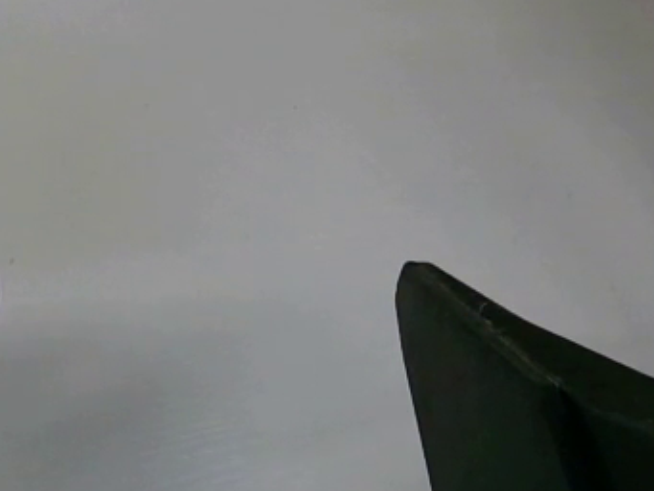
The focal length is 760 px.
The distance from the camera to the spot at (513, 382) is 9.6 centimetres.
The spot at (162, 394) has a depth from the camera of 30.9 centimetres.
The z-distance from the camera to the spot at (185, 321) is 31.9 centimetres.
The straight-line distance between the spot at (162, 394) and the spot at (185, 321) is 3.2 centimetres.
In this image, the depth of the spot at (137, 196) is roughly 31.3 centimetres.
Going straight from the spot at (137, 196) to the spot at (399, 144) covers 15.1 centimetres.
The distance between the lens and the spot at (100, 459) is 29.2 centimetres.
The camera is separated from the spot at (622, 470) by 7.2 centimetres.
